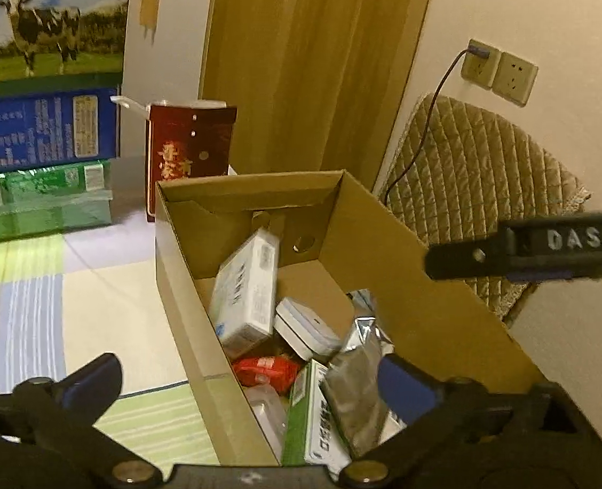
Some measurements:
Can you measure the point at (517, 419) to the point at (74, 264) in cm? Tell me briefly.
Roughly 45.9 centimetres.
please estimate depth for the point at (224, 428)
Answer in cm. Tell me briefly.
Around 23.6 centimetres.
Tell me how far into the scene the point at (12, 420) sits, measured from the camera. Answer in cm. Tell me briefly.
Depth: 6.6 centimetres.
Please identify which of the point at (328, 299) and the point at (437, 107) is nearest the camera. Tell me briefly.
The point at (328, 299) is closer to the camera.
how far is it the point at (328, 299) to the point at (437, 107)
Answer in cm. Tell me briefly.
About 54.0 centimetres apart.
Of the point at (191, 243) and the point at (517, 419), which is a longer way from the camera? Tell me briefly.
Probably the point at (191, 243).
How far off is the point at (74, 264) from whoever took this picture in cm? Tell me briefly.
Maybe 41.0 centimetres.
